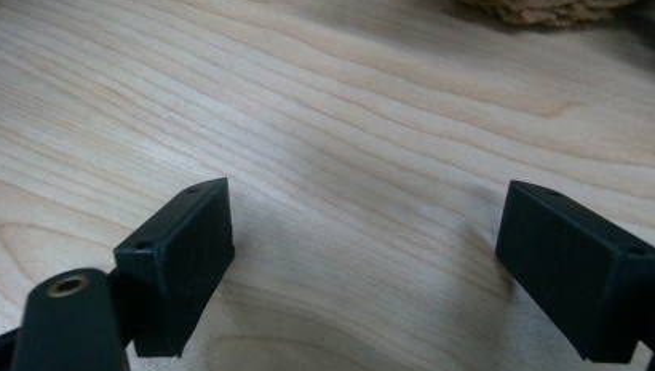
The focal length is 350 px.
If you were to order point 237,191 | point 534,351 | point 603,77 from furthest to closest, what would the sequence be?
point 603,77
point 237,191
point 534,351

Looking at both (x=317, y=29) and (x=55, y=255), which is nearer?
(x=55, y=255)

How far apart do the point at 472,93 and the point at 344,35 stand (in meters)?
0.058

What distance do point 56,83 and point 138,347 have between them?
0.400 ft

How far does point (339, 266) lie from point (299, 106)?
6.1 centimetres

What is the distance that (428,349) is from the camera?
0.091 m

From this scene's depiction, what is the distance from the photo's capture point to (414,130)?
12.4 cm

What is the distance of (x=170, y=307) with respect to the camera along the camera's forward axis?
62 millimetres

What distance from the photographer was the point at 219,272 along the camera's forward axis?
87 mm

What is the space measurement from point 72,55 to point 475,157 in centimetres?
16.4

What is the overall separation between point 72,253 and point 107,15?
0.111m

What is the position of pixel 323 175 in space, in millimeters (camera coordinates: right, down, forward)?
(-1, -3, 116)

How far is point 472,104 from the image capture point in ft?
0.425

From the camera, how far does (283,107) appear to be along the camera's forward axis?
5.09 inches

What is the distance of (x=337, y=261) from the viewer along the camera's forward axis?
0.102 m

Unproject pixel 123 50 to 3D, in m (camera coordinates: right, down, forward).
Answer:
(-0.085, -0.056, 0.143)

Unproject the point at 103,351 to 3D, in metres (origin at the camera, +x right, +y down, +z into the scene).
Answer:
(-0.029, 0.021, 0.045)

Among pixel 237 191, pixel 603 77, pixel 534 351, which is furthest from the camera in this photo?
pixel 603 77

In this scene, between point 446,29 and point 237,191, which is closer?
point 237,191

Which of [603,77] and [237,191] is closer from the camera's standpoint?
[237,191]

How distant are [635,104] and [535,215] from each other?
0.096 m

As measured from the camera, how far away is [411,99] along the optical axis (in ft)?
0.429

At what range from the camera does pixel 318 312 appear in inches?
3.78
